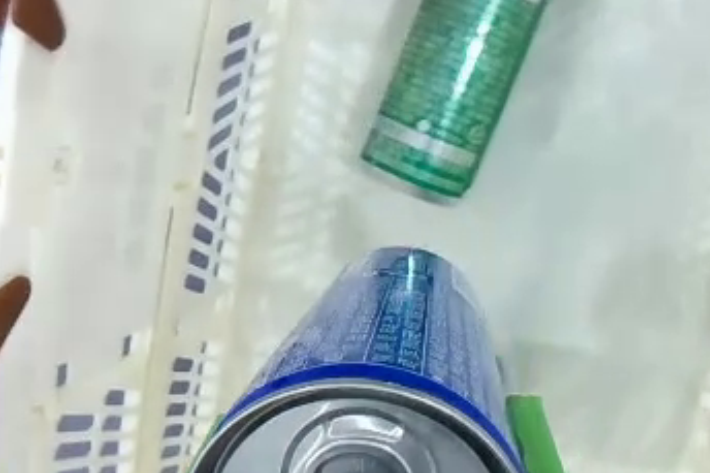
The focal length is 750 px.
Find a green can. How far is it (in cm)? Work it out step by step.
Position in the image: (467, 40)
Opposite edges: (413, 22), (520, 64)
Apparent size = √((520 − 413)² + (64 − 22)²) = 115 px
Physical size ≈ 4.8 cm
Distance = focal length × physical size / apparent size = 750 × 4.8 / 115 = 31.3 cm
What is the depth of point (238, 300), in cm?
37.7
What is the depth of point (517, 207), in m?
0.343
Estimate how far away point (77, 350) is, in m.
0.238
